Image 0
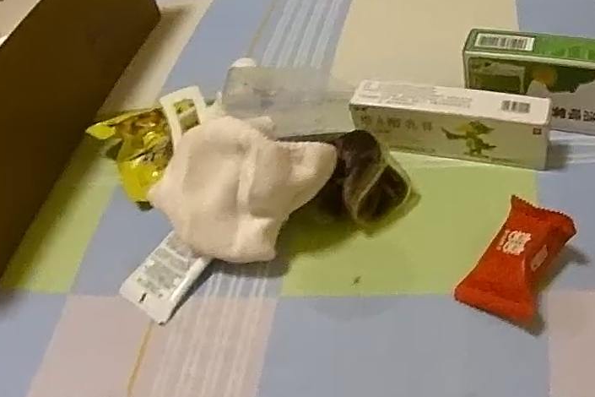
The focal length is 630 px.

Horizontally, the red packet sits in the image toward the right.
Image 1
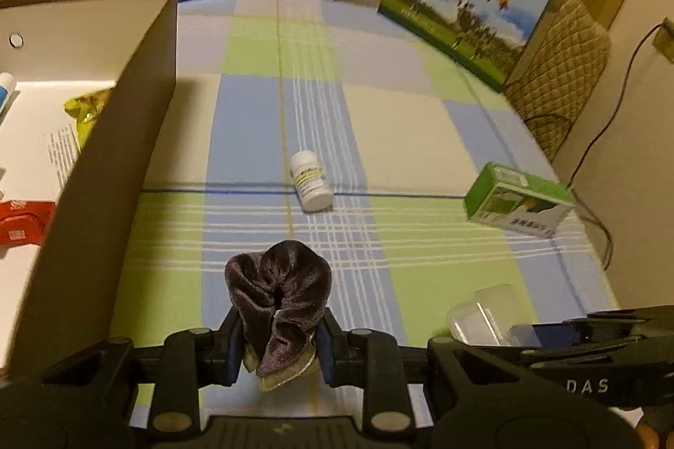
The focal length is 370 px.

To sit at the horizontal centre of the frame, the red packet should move right.
